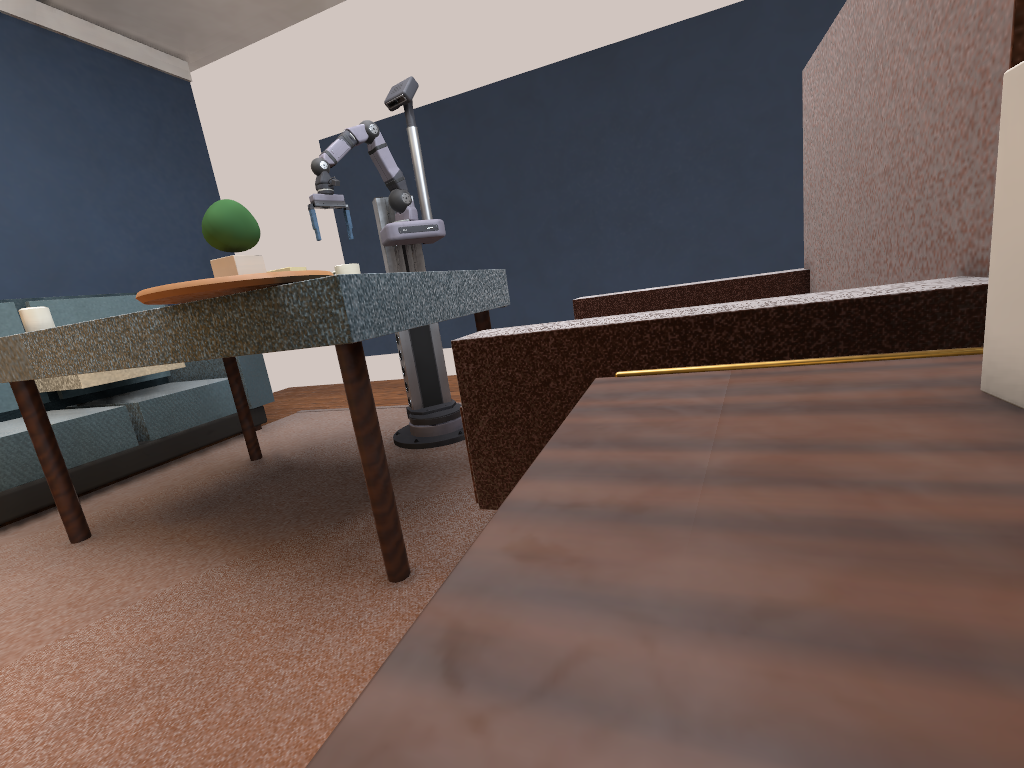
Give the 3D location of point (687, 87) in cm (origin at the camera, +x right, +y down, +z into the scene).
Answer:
(183.8, -310.6, 474.0)

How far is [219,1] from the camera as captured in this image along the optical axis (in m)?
3.287

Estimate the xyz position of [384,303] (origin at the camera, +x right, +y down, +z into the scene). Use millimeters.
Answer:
(-294, -186, 1043)

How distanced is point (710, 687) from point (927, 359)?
39.6cm

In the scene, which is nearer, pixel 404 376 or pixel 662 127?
pixel 404 376

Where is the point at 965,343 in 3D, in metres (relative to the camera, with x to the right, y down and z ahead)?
(0.477, -0.043, 0.476)

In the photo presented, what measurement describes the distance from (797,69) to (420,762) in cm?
601.5

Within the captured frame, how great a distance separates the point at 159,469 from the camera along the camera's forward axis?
2.467 meters

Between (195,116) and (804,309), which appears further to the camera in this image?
(195,116)

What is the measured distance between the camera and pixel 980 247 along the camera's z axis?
51.6 centimetres

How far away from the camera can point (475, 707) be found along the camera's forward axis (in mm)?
118

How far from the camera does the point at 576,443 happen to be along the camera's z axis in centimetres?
29.5

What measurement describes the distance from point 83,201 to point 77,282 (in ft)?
1.936

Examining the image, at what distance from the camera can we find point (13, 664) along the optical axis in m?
1.056

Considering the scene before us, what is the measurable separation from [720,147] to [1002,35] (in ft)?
16.729

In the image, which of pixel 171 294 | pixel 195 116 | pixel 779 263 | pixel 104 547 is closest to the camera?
pixel 171 294

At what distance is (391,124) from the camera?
5942mm

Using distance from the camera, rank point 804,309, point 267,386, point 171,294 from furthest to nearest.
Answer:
point 267,386 > point 171,294 > point 804,309

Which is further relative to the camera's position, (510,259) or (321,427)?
(510,259)

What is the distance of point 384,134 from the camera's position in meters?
6.008

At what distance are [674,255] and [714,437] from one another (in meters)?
5.409

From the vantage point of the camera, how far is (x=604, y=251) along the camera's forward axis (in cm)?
542.0

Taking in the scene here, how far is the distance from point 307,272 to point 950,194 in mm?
1108
